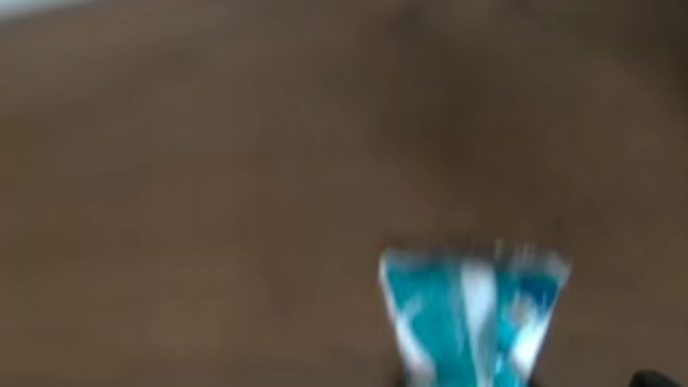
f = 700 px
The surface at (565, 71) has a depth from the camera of 20.2 in.
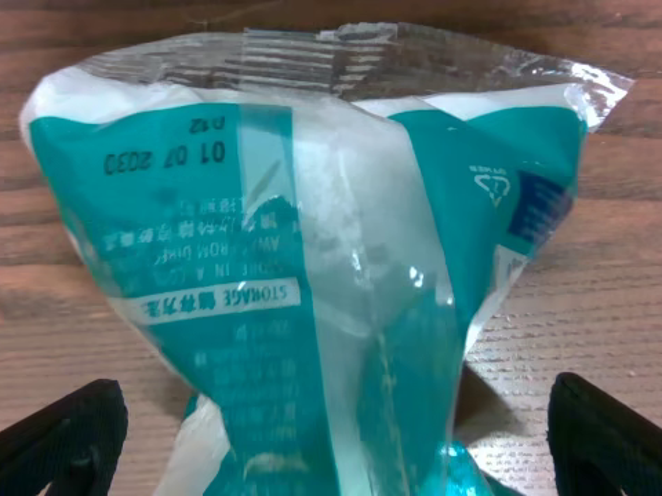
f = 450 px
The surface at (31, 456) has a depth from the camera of 2.8 in.
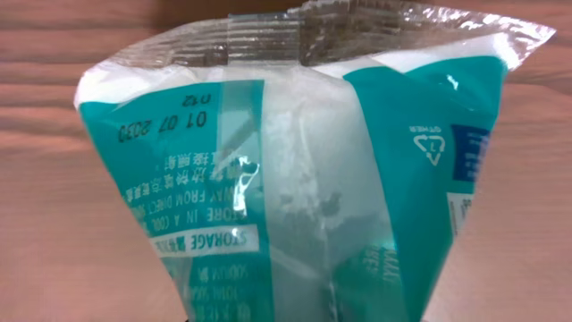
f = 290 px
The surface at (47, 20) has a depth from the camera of 4.6 in.
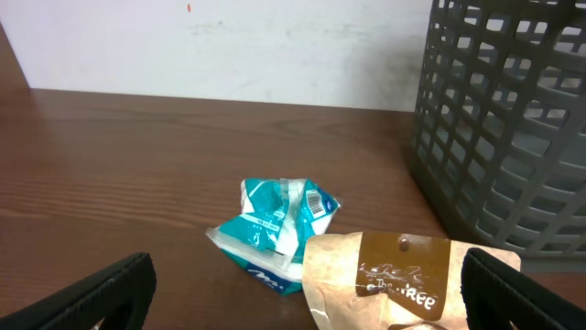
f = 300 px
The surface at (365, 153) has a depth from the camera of 18.3 in.
